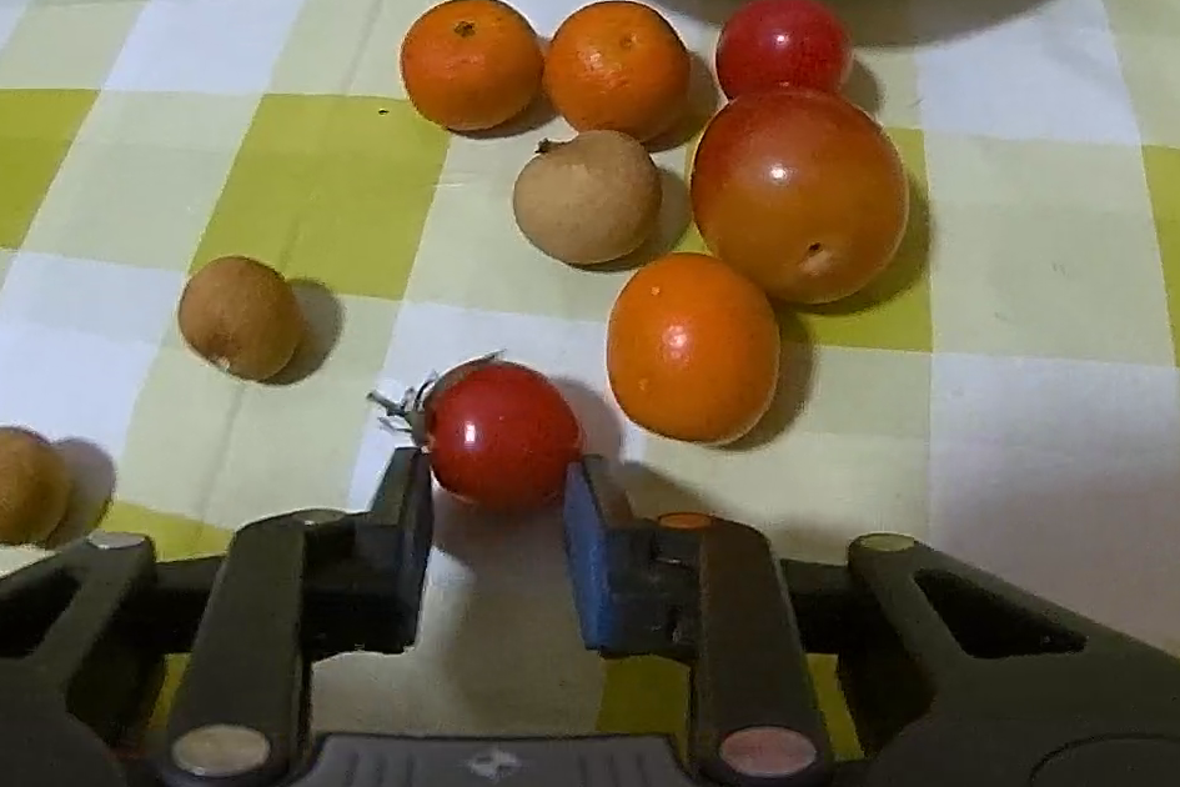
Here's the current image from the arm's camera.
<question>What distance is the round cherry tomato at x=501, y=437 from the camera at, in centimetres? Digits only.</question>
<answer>13.7</answer>
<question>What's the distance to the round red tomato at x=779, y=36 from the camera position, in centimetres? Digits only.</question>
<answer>18.0</answer>
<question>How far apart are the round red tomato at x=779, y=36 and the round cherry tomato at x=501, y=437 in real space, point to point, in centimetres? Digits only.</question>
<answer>10.1</answer>
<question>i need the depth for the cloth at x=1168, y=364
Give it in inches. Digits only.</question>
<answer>6.0</answer>
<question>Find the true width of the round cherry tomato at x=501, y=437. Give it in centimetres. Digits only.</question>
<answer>2.5</answer>
